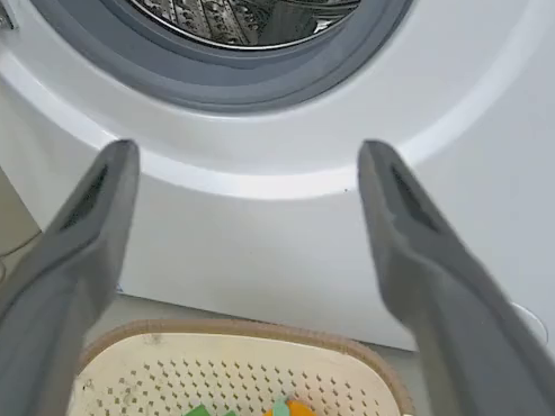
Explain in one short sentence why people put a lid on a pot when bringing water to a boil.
A lid traps heat, so the water boils faster.
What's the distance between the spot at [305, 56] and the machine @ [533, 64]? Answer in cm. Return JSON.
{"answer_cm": 15.3}
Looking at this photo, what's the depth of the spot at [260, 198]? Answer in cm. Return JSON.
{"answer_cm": 49.5}
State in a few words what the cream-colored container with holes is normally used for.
Holding or carrying laundry
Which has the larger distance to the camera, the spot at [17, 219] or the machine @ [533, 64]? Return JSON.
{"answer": "spot at [17, 219]"}
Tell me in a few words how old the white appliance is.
Can't tell from the photo.
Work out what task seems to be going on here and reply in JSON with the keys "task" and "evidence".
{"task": "probably loading or unloading laundry", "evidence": "the gripper is open in front of a front-loading drum, with a basket holding a few colorful items below"}
